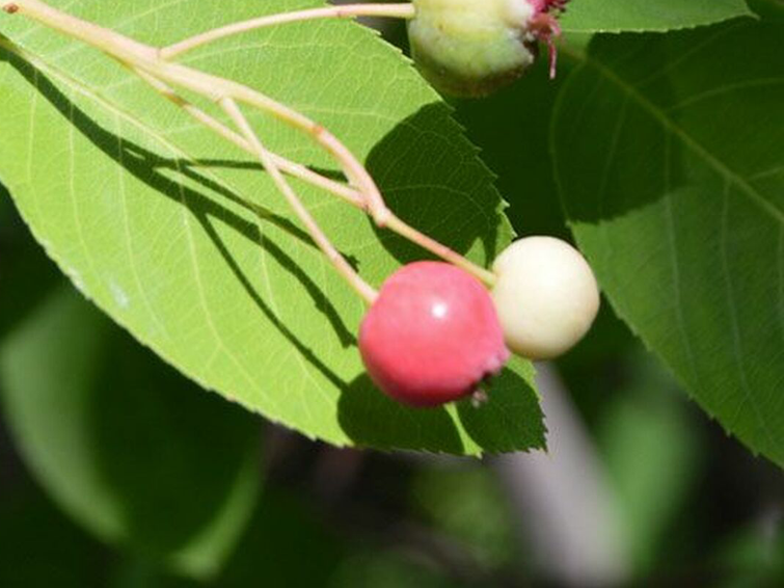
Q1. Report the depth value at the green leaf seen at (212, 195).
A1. 12.7 centimeters

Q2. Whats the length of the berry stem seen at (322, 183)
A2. 2.2 centimeters

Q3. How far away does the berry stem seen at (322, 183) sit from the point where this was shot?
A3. 12.1 centimeters

